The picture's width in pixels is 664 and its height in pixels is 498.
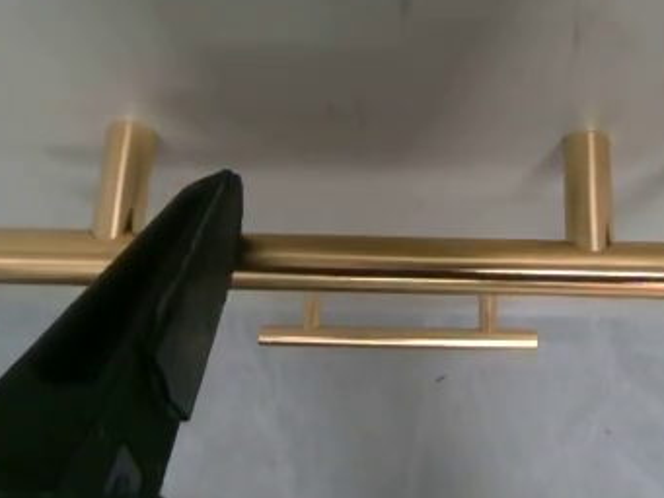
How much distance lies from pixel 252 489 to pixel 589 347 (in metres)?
0.288

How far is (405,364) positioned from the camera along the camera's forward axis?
0.517 metres

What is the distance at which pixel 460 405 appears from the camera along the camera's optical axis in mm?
505

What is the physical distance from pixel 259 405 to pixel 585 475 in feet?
0.859

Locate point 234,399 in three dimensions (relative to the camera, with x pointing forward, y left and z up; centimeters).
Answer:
(53.1, 7.4, -11.9)

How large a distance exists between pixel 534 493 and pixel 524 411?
6.1cm

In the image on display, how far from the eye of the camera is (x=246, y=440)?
1.714 feet

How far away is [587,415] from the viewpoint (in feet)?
1.603

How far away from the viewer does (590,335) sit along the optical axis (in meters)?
0.502

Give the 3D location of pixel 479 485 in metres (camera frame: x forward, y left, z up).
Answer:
(0.489, -0.116, -0.184)

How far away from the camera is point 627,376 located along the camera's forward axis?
0.491 m

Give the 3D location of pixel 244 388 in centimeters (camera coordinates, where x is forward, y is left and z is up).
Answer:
(53.3, 6.6, -11.1)

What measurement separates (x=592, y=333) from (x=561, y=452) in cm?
9.8

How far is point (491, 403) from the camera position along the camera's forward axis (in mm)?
501

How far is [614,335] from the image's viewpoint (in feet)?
1.637

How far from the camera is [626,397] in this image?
0.487 m

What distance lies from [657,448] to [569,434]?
0.071m
